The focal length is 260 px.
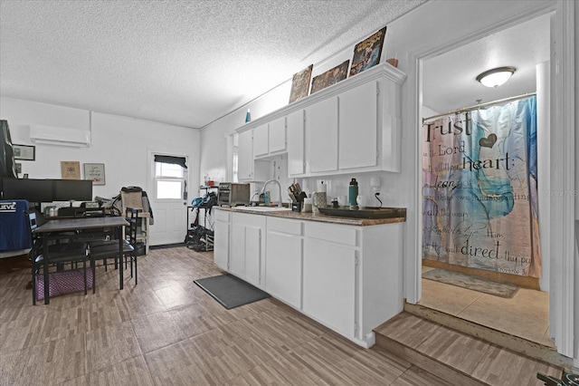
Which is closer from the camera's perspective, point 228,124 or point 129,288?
point 129,288

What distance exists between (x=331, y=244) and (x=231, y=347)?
1.11 metres

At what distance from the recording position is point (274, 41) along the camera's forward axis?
290cm

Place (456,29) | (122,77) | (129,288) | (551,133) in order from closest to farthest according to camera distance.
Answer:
(551,133)
(456,29)
(129,288)
(122,77)

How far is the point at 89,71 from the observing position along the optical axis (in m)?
3.62

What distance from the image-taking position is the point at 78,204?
4789mm

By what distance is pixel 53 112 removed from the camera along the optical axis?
4.98 meters

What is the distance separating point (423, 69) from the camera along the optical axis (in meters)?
3.02

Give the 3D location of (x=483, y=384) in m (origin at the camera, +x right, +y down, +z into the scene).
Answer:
(1.12, 1.11, 1.52)

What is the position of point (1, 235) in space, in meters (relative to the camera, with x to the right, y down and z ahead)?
(-3.69, 0.54, 3.36)

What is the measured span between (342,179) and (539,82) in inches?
80.3

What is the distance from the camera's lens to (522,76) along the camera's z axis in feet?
9.78

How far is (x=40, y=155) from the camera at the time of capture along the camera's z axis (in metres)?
4.84

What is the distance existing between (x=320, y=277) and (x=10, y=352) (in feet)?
7.69

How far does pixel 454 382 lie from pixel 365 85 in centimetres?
231

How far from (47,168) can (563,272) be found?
23.2ft

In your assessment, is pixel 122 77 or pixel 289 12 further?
pixel 122 77

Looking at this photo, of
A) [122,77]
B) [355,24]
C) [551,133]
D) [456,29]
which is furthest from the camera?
[122,77]

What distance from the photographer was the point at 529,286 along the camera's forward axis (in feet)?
9.05

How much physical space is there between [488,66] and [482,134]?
0.72 metres

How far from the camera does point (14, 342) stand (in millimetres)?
2033

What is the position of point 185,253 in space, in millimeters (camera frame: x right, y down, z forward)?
(-2051, 1181, 5160)

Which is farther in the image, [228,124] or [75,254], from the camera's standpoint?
[228,124]
